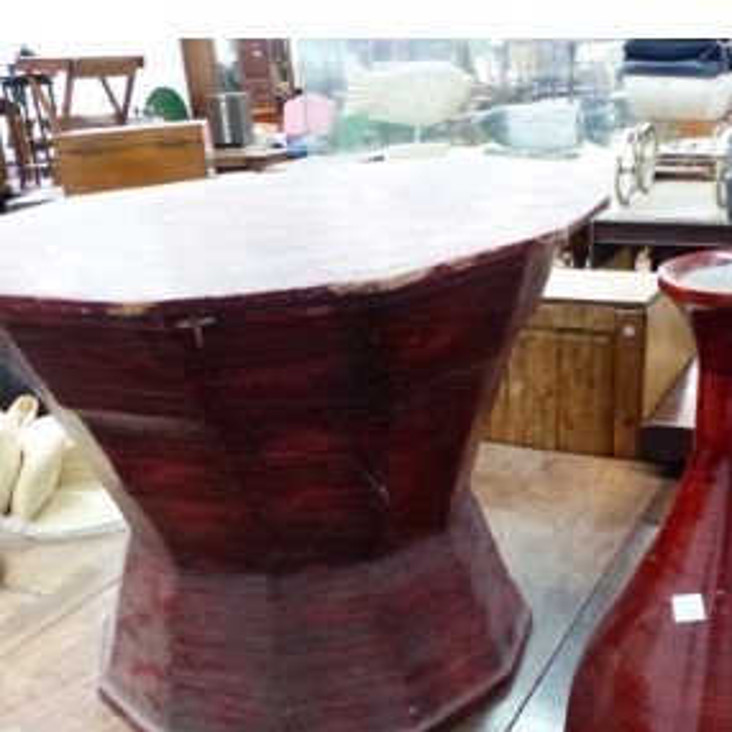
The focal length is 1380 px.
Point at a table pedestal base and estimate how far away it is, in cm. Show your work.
Position in the image: (316, 653)
Edge pixels: (106, 684), (525, 623)
Span in the image = sqrt((525 - 106)^2 + (684 - 623)^2) = 423 px
Actual span: about 35.4 cm
Distance from the camera = focal length * actual span / span in the image = 1380 * 35.4 / 423 = 115.5 cm
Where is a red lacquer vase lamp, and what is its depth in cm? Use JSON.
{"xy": [725, 625], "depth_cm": 89.1}
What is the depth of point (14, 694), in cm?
127.4
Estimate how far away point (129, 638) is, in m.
1.211
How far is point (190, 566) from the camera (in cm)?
114.3
